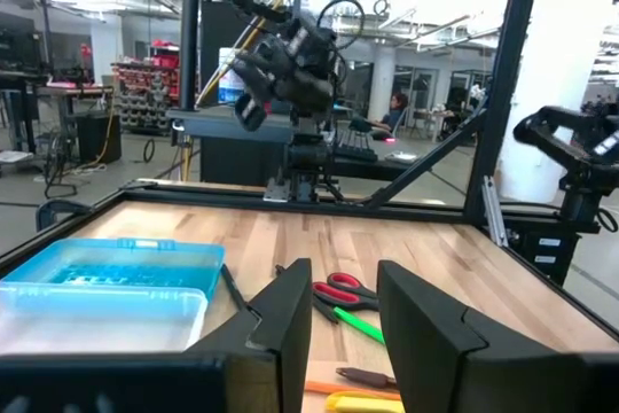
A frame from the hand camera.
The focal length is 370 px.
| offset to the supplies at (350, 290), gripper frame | right: 4 cm, then down: 19 cm, then forward: 29 cm |
